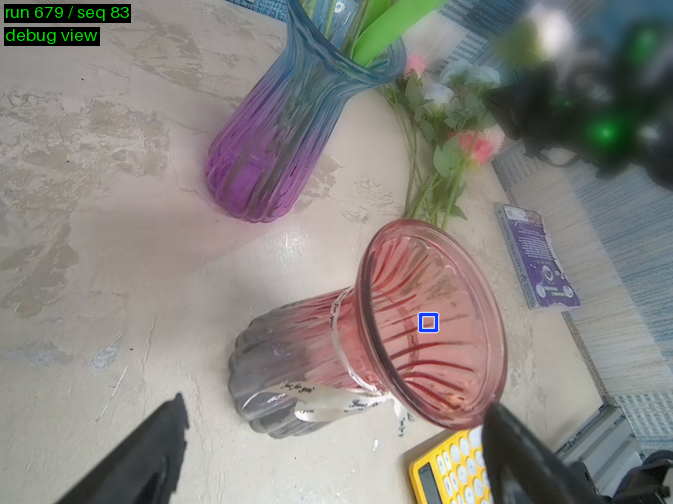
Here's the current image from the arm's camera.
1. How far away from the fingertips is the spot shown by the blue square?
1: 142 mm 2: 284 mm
1
